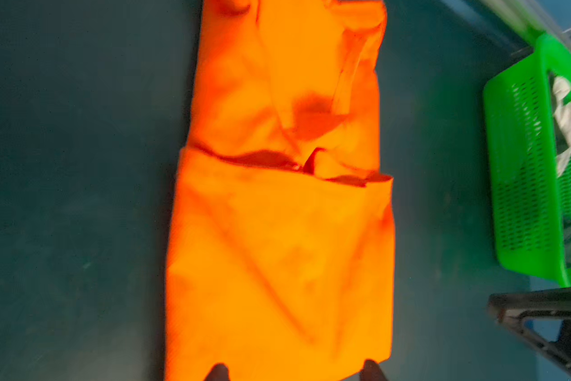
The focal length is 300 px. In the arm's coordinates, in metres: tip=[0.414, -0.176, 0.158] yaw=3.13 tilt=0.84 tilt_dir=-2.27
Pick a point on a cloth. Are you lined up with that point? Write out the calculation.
Cloth: at (282, 247)
Spot straight below the gripper: (181, 297)
Offset right in the image ≈ 0.075 m
Offset up in the image ≈ 0.027 m
Image right, in the arm's axes = (cos(yaw), sin(yaw)) = (cos(3.13), sin(3.13)) = (-1.000, 0.012)
Image up, in the arm's axes = (-sin(yaw), cos(yaw)) = (-0.012, -1.000)
Move = offset right × image right + offset up × image up = 0.075 × (-1.000, 0.012) + 0.027 × (-0.012, -1.000) = (-0.075, -0.026) m
Target = tip + move = (0.414, -0.176) + (-0.075, -0.026) = (0.339, -0.202) m
Distance to move = √((-0.075)² + (-0.026)²) = 0.079 m
Lined up (within 0.02 m)? 0.079 ≥ 0.02, so no
